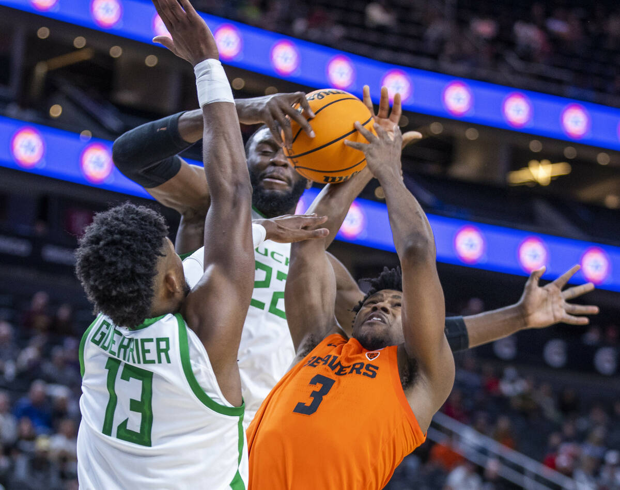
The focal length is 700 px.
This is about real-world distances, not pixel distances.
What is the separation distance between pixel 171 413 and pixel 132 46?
14097mm

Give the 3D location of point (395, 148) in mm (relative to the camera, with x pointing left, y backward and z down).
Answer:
(-363, -2953, -410)

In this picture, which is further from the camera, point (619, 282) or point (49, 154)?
point (619, 282)

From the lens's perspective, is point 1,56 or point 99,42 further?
point 1,56

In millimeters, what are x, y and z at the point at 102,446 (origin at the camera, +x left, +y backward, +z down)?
(647, -2164, 627)

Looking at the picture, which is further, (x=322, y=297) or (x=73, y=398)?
(x=73, y=398)

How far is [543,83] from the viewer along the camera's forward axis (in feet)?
60.0

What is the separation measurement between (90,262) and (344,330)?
2.02 meters

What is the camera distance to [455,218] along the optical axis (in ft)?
52.9

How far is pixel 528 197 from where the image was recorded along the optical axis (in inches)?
744

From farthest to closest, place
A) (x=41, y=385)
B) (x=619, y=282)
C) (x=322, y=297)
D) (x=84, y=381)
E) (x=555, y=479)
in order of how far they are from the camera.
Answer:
(x=619, y=282), (x=555, y=479), (x=41, y=385), (x=322, y=297), (x=84, y=381)

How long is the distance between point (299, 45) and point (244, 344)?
44.6 feet

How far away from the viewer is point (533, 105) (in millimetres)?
18078

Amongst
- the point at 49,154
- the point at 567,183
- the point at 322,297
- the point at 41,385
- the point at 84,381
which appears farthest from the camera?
the point at 567,183

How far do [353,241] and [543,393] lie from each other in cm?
513

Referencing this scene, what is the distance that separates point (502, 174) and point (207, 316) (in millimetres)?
19790

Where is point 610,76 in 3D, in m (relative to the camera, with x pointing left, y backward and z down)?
(-8.55, -19.77, -4.78)

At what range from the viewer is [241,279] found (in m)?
2.16

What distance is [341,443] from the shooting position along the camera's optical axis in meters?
2.65

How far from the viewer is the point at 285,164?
365 cm

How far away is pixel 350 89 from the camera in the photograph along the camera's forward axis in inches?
655

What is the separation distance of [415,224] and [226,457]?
3.79 ft

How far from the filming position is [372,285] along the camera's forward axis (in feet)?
11.3
